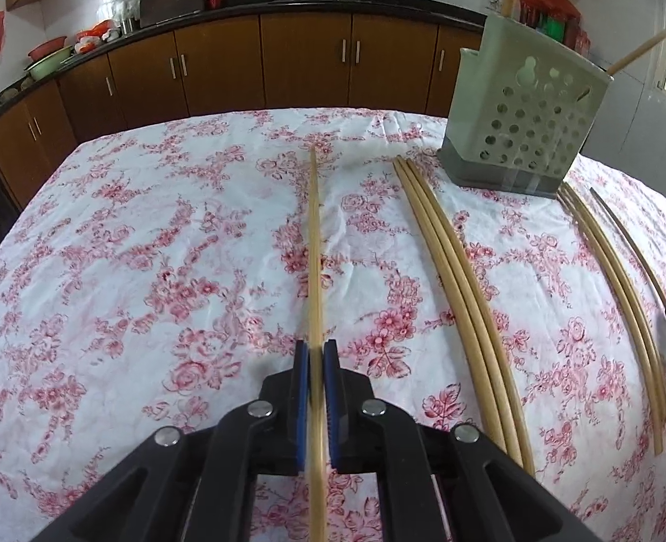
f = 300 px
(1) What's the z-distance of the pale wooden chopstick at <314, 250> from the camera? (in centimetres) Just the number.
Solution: 17.1
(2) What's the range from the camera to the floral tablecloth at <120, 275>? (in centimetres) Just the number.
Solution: 15.4
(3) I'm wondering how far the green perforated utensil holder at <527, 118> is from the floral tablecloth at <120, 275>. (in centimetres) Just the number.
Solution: 31.1
